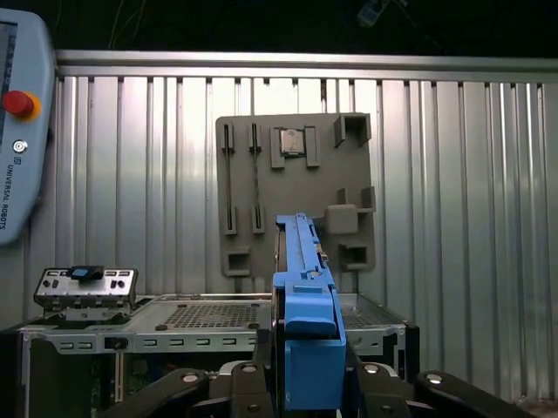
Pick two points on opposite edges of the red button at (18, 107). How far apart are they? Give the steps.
Actual size ≈ 3.0 cm
Edges: (18, 91), (18, 117)
Size in pixels = 117 - 91 = 26 px
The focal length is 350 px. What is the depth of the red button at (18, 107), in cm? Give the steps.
Depth = focal length · actual size / size in pixels = 350 · 3.0 / 26 = 40.4 cm
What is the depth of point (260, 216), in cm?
44.2
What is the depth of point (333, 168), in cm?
46.7
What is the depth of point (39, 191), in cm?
45.3
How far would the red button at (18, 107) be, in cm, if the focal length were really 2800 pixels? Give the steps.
Depth = focal length · actual size / size in pixels = 2800 · 3.0 / 26 = 323.1 cm
